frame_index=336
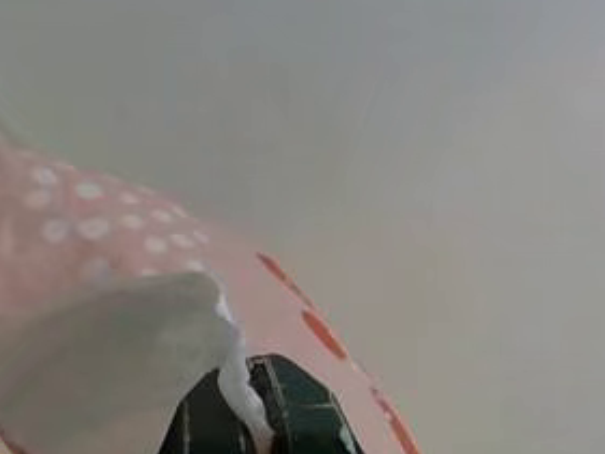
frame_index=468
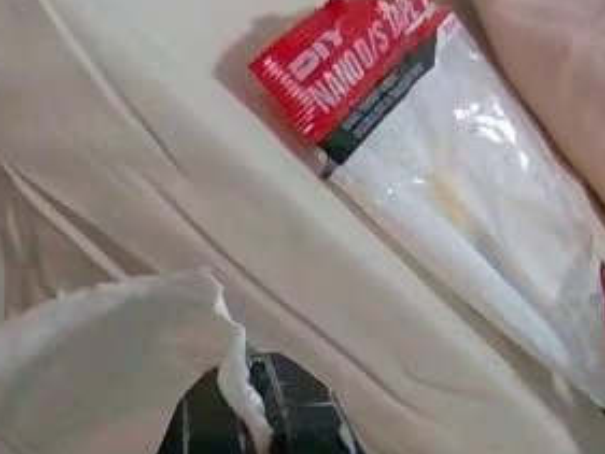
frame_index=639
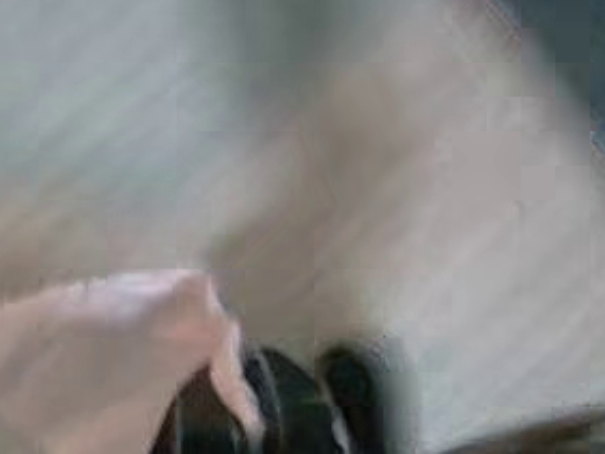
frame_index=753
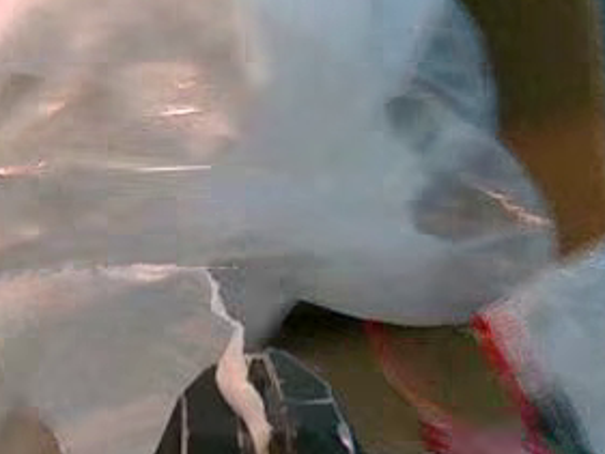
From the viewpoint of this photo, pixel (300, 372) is 9.3 cm away.
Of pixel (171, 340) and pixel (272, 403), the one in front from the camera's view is pixel (272, 403).
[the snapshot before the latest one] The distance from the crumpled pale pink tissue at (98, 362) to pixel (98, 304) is 0.9 cm.
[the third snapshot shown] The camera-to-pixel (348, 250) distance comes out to 63.7 cm.
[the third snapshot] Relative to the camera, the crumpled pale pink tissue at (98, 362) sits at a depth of 11.8 cm.
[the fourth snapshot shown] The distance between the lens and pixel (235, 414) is 8.6 cm.
